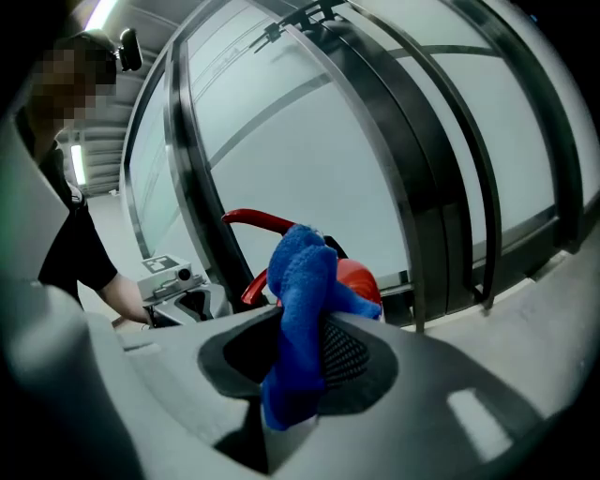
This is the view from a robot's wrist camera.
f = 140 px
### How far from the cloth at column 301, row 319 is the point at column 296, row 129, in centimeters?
around 47.5 centimetres

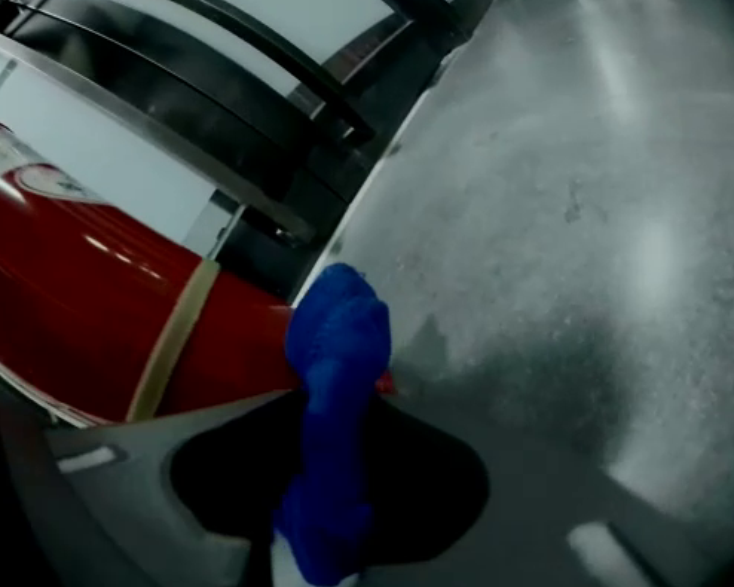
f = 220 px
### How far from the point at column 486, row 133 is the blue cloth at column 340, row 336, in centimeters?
around 30.4 centimetres

